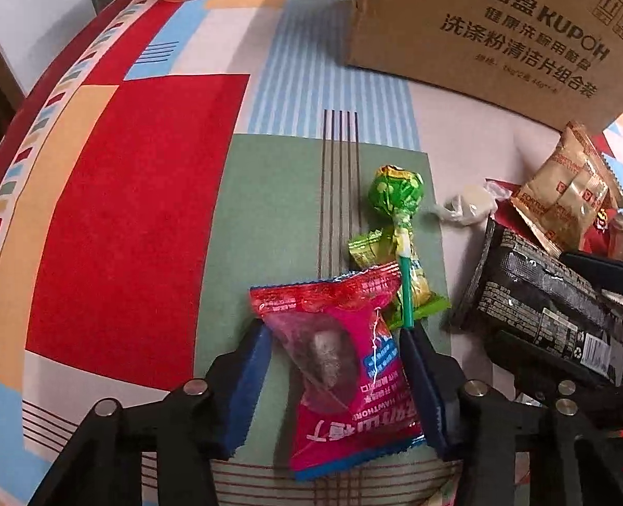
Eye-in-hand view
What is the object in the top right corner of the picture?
It is a brown cardboard box with dark printed writing on it.

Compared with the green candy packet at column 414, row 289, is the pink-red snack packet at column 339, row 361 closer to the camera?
yes

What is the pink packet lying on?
The pink packet is lying on a multicoloured patchwork-patterned cloth.

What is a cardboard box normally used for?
It is normally used for packing, storing or shipping goods.

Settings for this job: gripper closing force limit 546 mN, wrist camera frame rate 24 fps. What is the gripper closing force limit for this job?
The gripper closing force limit is 546 mN.

